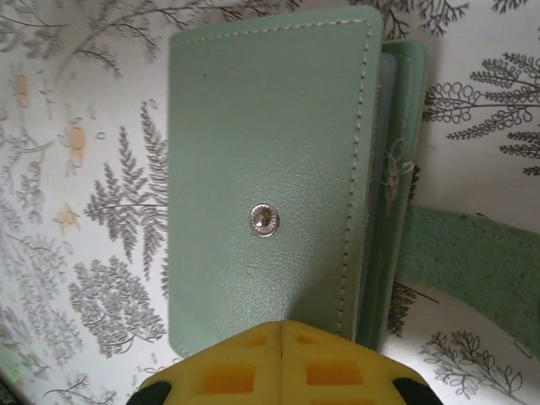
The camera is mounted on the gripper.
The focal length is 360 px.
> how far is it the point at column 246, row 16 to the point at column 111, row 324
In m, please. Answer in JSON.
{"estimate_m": 0.159}
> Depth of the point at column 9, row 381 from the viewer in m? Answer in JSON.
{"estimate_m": 0.266}
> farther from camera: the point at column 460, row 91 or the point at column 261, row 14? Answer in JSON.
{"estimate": "point at column 261, row 14"}
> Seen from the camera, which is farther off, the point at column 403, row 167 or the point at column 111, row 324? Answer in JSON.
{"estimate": "point at column 111, row 324"}
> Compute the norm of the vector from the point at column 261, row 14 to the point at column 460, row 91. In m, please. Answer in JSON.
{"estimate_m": 0.066}
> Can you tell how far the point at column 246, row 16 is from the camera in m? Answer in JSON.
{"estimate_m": 0.117}
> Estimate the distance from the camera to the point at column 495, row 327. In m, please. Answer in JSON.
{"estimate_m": 0.090}
